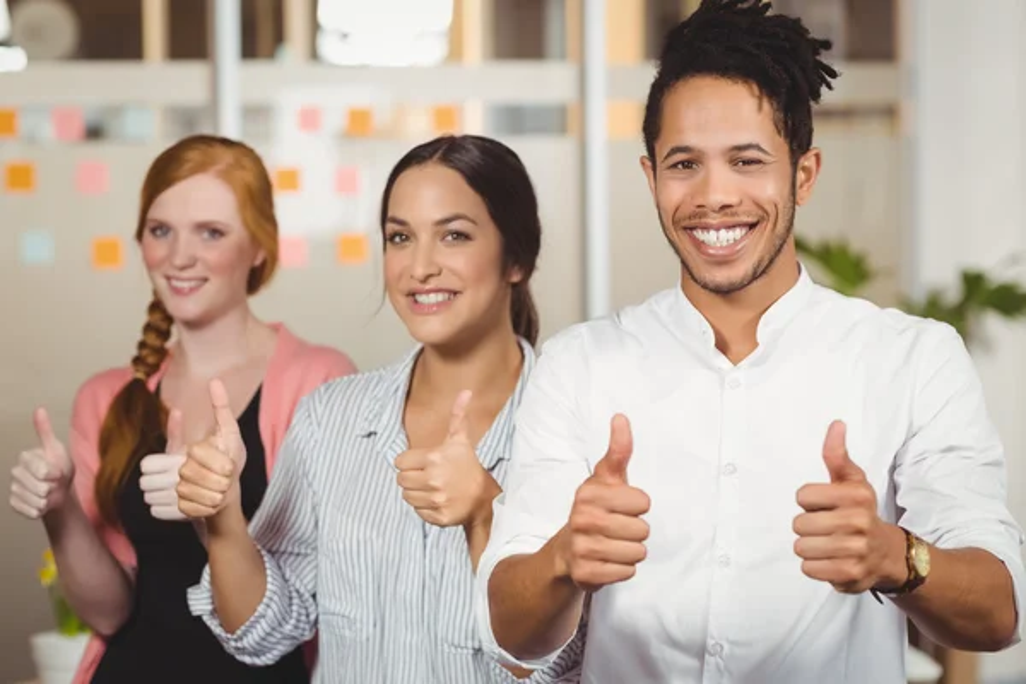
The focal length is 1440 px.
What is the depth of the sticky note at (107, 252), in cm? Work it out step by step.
Endpoints: (107, 236), (107, 268)
Actual size ≈ 9.9 cm
Size in the image = 268 - 236 = 32 px
Depth = focal length × actual size / size in the image = 1440 × 9.9 / 32 = 445.5 cm
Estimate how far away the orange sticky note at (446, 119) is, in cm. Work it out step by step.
Endpoints: (445, 104), (445, 134)
Actual size ≈ 9.7 cm
Size in the image = 134 - 104 = 30 px
Depth = focal length × actual size / size in the image = 1440 × 9.7 / 30 = 465.6 cm
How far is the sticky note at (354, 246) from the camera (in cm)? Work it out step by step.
Endpoints: (336, 248), (368, 248)
Actual size ≈ 10.0 cm
Size in the image = 368 - 336 = 32 px
Depth = focal length × actual size / size in the image = 1440 × 10.0 / 32 = 450.0 cm
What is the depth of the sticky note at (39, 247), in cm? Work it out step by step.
Endpoints: (19, 247), (55, 247)
Actual size ≈ 10.9 cm
Size in the image = 55 - 19 = 36 px
Depth = focal length × actual size / size in the image = 1440 × 10.9 / 36 = 436.0 cm
